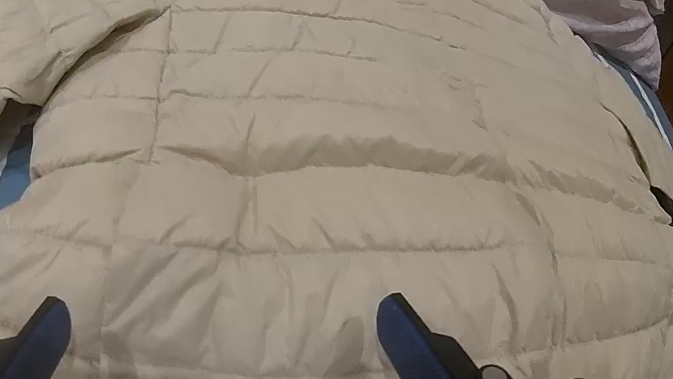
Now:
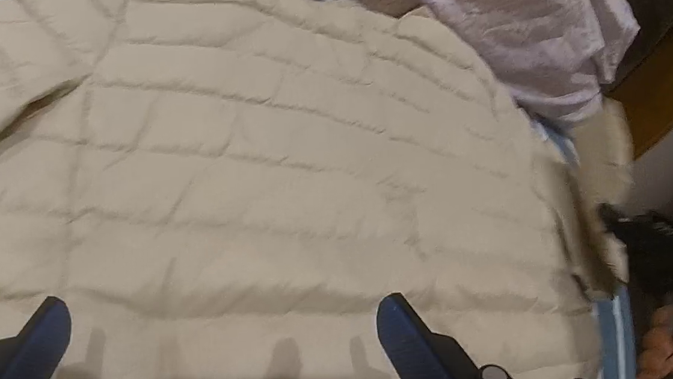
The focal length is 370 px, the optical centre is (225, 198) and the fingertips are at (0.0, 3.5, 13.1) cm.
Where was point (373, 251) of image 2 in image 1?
[441, 122]
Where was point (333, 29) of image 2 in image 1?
out of view
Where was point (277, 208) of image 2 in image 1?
[346, 85]
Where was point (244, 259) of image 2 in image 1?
[318, 116]
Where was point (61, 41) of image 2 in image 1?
out of view
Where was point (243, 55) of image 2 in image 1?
out of view
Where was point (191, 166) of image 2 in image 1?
[264, 57]
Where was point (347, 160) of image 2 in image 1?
[408, 56]
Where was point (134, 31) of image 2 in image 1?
out of view
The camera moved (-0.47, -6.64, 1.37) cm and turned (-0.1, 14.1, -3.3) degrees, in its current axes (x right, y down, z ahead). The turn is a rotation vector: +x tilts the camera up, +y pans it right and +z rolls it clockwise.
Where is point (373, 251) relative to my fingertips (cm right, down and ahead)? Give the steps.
Match in image 1: (441, 122)
Lens distortion: too large to triangulate
Estimated depth ≈ 18.9 cm
Right of the camera ≈ 8.0 cm
Down from the camera ≈ 2.9 cm
From the fingertips = (right, down, depth) - fingertips = (8.0, 2.9, 18.9) - (0.0, 3.5, 13.1) = (8.0, -0.6, 5.8) cm
Between the fingers? no
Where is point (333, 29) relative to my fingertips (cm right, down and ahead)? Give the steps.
Match in image 1: out of view, so can't triangulate
Estimated depth ≈ 28.4 cm
Right of the camera ≈ 9.2 cm
Down from the camera ≈ -14.4 cm
From the fingertips = (right, down, depth) - fingertips = (9.2, -14.4, 28.4) - (0.0, 3.5, 13.1) = (9.2, -17.9, 15.3) cm
Between the fingers? no
